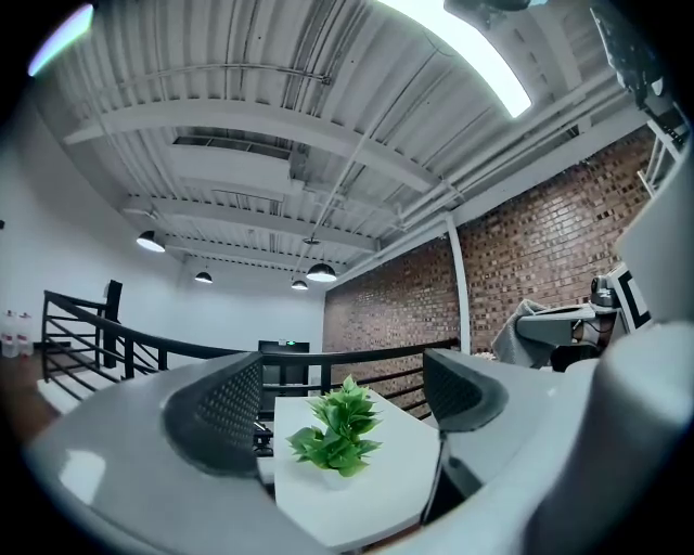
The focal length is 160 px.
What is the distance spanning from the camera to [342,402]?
0.35 meters

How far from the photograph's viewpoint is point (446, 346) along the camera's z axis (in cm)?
160.1

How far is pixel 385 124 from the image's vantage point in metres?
1.29

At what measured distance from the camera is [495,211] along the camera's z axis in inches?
56.24

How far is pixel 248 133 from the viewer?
51.26 inches

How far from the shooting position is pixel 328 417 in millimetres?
321

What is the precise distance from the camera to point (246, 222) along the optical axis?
2.58 metres
